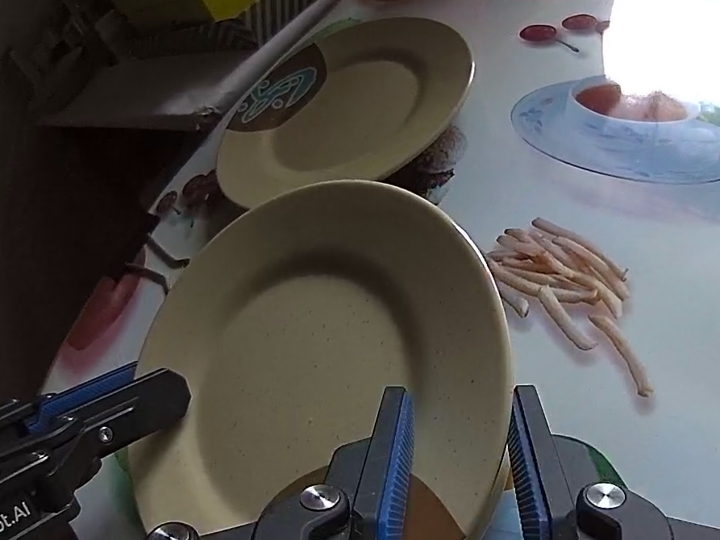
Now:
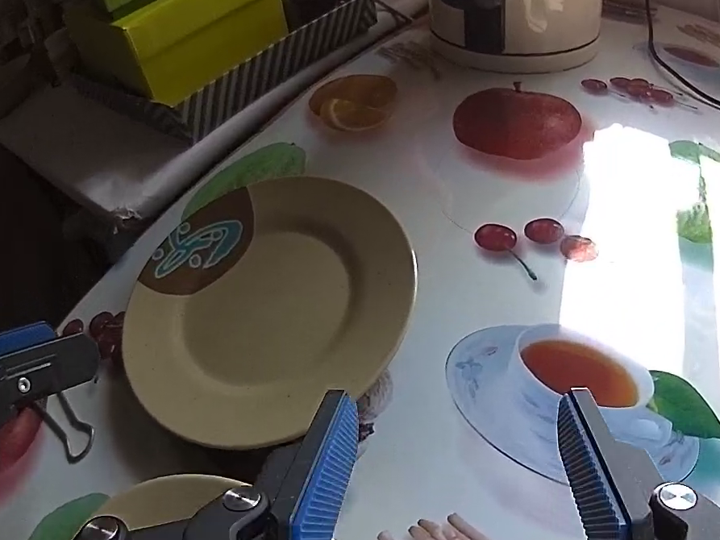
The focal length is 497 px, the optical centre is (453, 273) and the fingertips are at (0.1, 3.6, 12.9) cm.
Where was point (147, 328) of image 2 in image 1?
[240, 161]
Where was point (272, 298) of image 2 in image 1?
[351, 107]
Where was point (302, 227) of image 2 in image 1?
[370, 57]
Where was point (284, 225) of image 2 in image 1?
[353, 60]
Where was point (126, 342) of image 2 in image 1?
[222, 177]
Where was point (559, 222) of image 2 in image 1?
[591, 15]
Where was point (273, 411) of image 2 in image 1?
[360, 170]
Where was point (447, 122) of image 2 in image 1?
out of view
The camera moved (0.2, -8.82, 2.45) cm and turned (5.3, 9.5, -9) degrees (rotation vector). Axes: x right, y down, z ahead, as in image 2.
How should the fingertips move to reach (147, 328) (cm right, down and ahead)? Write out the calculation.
Match in image 1: (240, 161)
Lens distortion: too large to triangulate
Depth ≈ 20.7 cm
Right of the camera ≈ -14.8 cm
Down from the camera ≈ 2.6 cm
From the fingertips = (right, down, depth) - fingertips = (-14.8, 2.6, 20.7) - (0.1, 3.6, 12.9) = (-14.9, -1.0, 7.8) cm
Would the fingertips close on that exact spot? no
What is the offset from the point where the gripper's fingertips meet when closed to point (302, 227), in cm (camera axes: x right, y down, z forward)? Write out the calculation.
Match in image 1: (370, 57)
Lens distortion: too large to triangulate
Depth ≈ 24.6 cm
Right of the camera ≈ -7.7 cm
Down from the camera ≈ -2.4 cm
From the fingertips = (right, down, depth) - fingertips = (-7.7, -2.4, 24.6) - (0.1, 3.6, 12.9) = (-7.8, -6.0, 11.7) cm
Would the fingertips close on that exact spot? no
